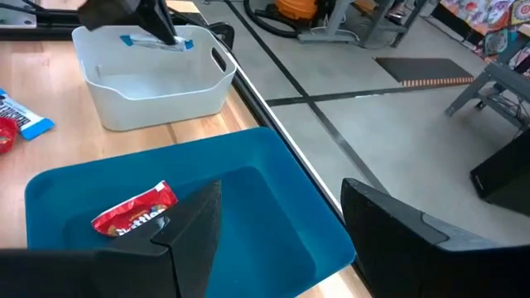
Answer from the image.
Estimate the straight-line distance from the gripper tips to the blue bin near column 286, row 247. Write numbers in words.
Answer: two hundred twenty-nine millimetres
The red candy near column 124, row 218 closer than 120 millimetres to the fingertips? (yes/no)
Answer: no
